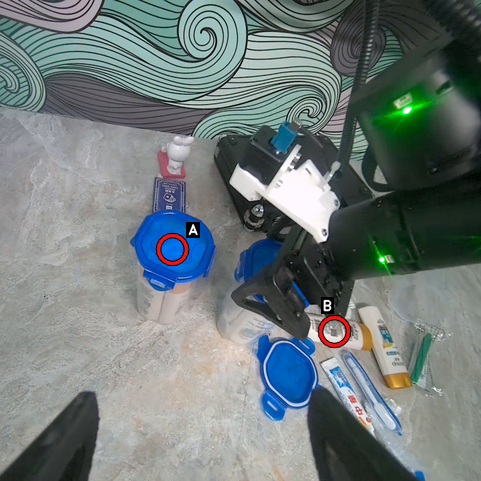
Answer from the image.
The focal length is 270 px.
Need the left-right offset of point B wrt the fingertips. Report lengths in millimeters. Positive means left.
-207
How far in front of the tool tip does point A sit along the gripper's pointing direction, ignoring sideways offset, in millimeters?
188
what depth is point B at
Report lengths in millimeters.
419
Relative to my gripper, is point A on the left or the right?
left
